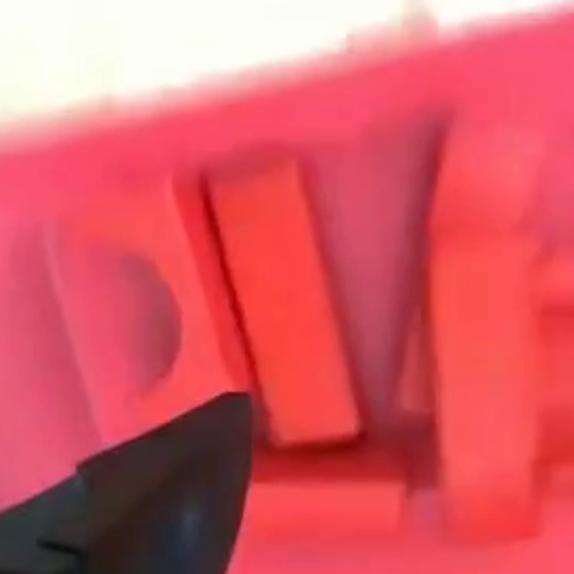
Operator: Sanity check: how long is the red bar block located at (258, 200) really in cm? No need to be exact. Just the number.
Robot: 7
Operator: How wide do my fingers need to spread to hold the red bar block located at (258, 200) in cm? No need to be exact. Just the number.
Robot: 2
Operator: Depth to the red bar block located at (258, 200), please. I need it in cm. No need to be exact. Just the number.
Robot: 17
